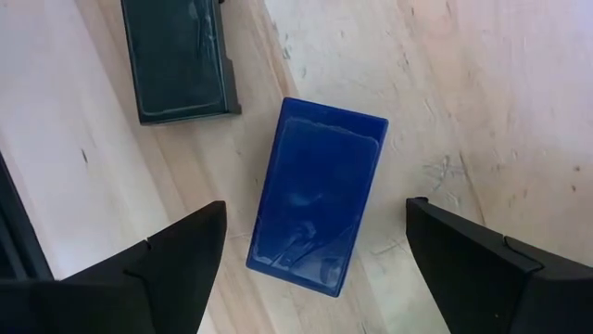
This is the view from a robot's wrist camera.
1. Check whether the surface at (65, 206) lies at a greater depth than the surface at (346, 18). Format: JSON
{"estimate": true}
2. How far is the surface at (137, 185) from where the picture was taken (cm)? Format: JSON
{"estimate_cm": 13.8}
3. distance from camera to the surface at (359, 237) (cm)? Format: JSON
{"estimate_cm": 12.3}
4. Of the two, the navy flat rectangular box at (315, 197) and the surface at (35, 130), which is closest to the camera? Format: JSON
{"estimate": "navy flat rectangular box at (315, 197)"}
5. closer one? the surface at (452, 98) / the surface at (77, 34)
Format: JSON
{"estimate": "surface at (452, 98)"}
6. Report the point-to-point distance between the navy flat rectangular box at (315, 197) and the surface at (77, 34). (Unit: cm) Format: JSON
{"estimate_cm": 12.5}
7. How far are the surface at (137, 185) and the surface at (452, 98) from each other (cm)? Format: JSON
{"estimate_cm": 13.7}
